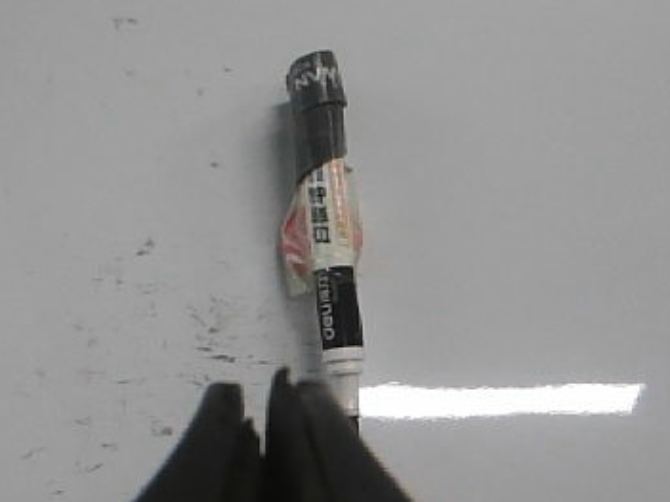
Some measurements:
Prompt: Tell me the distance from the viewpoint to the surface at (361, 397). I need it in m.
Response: 0.341 metres

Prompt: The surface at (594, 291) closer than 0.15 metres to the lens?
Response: No

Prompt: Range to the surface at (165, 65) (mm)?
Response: 361 millimetres

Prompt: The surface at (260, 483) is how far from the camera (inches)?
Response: 4.4 inches

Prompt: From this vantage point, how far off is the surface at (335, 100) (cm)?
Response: 33.5 centimetres

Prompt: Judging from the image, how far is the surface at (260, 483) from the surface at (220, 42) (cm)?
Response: 27.8 centimetres

